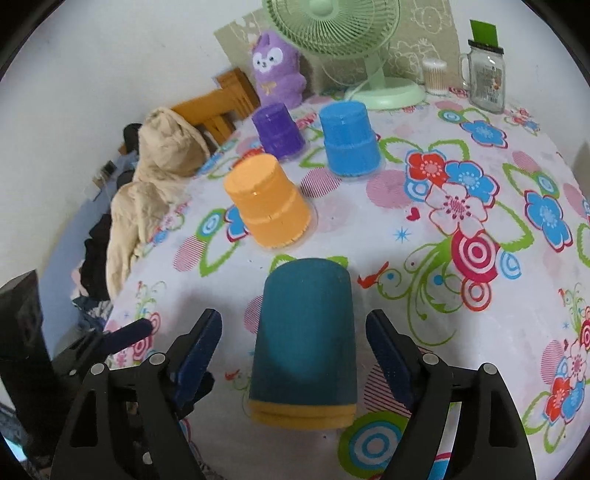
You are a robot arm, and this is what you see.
1. The flower-printed tablecloth @ (461, 207) is how far from the camera in centimeters? No need to be exact.
18 cm
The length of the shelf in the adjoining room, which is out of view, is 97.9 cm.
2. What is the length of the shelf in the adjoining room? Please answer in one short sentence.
The shelf in the adjoining room is 97.9 cm long.
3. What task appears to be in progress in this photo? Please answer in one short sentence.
A gripper appears to be handling or arranging cups.
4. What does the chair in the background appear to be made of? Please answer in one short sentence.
The chair appears to be made of wood.
5. What depth would a depth sensor at the camera report for the purple cup @ (278, 131) in centimeters? No need to be exact.
29 cm
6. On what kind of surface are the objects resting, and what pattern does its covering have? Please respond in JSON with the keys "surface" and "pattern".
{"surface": "table covered with a cloth", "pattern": "floral"}
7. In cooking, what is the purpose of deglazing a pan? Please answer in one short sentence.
Deglazing uses liquid to loosen the browned bits from a pan so that they can flavor a sauce.
8. Work out how far the teal cup @ (306, 340) is from the camera's viewpoint. Report lengths in centimeters. No need to be exact.
11 cm
9. I want to know how far the blue cup @ (349, 139) is from the camera. Report lengths in centimeters. No need to be exact.
21 cm
